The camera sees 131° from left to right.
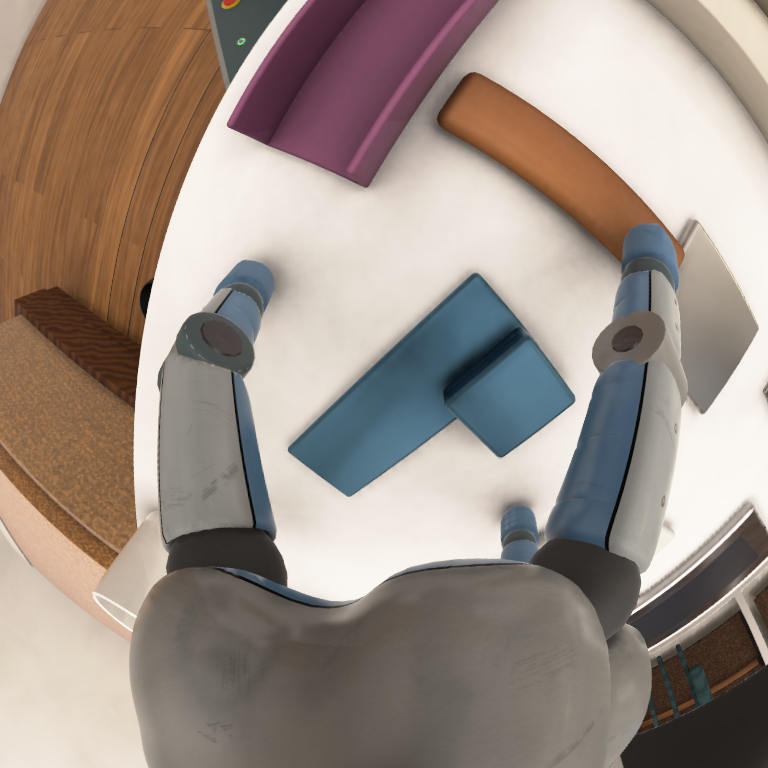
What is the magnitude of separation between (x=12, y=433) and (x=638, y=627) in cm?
126.1

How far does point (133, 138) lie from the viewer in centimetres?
66.7

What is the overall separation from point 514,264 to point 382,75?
96mm

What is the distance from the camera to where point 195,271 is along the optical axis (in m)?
0.137

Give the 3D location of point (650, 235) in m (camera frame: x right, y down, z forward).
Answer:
(0.088, -0.049, 0.078)

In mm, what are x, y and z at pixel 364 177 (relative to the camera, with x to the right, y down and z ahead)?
(-7, -71, 100)

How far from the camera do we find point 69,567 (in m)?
0.534

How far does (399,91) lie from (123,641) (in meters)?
2.114

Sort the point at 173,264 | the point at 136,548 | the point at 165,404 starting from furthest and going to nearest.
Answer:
1. the point at 136,548
2. the point at 173,264
3. the point at 165,404

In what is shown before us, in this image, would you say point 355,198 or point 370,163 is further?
point 355,198

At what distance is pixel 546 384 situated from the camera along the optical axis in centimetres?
12.8

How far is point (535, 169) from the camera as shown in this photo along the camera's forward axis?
0.098 meters

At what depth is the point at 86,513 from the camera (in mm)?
478

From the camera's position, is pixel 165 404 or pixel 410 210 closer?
pixel 165 404

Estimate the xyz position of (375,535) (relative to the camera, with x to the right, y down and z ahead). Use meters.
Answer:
(-0.006, 0.098, 0.203)

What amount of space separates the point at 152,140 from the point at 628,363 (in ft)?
4.118

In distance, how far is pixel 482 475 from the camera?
0.173m

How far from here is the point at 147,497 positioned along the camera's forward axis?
0.219m

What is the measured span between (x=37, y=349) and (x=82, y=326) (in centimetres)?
19.3

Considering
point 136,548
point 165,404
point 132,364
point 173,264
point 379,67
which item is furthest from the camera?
point 132,364

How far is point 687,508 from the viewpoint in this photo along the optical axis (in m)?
0.180

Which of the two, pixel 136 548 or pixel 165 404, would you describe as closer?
pixel 165 404

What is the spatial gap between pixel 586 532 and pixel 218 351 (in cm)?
8.3
